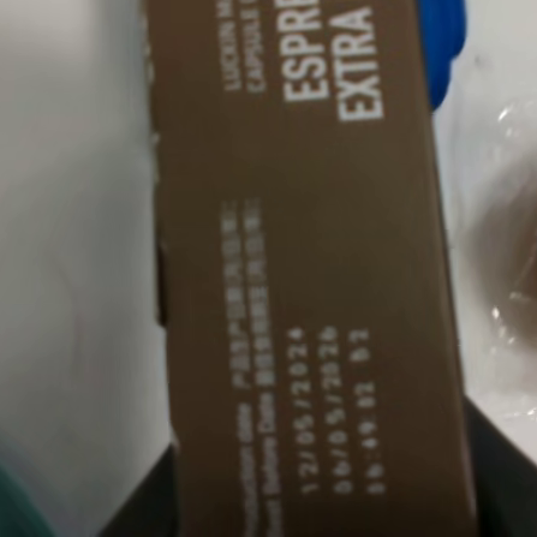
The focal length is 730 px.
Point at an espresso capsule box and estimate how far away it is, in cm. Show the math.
Position in the image: (298, 261)
Edges: (156, 252), (445, 245)
Span in the image = √((445 − 156)² + (252 − 245)²) = 289 px
Real span ≈ 3.1 cm
Distance = focal length × real span ÷ span in the image = 730 × 3.1 ÷ 289 = 7.8 cm
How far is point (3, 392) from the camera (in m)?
0.165
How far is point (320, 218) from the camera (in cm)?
7.9
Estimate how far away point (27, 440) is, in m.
0.166
